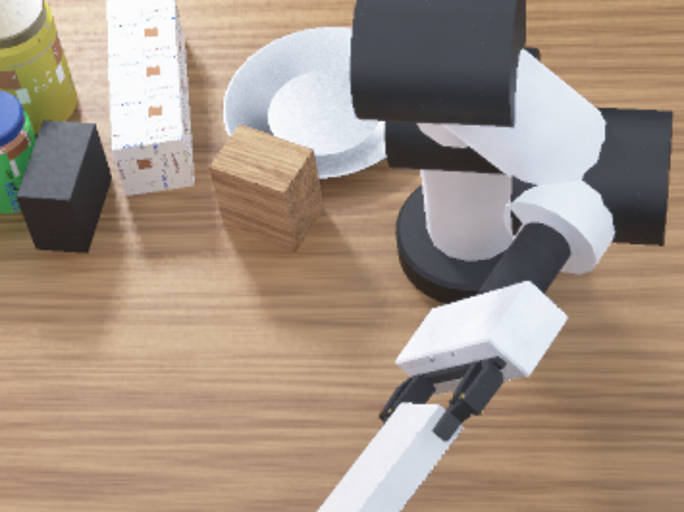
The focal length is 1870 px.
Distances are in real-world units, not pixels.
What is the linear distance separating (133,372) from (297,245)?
0.198m

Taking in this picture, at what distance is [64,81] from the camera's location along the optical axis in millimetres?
1862

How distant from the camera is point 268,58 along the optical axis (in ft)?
6.228

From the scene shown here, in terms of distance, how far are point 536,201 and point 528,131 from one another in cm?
6.0

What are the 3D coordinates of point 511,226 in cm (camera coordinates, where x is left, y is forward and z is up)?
(-13.4, 149.8, 2.4)

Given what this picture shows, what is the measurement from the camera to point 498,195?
1631mm

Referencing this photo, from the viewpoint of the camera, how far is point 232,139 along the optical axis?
5.702 ft

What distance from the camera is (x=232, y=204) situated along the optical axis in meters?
1.754

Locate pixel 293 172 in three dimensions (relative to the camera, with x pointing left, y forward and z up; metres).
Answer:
(0.044, 1.706, 0.076)

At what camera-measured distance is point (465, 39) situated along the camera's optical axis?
1365mm

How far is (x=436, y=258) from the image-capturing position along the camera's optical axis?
1699 millimetres

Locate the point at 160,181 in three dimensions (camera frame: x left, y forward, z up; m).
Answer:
(0.176, 1.816, 0.072)

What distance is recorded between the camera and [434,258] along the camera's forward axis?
170.0 centimetres

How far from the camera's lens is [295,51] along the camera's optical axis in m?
1.904

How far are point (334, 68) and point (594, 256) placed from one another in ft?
1.678
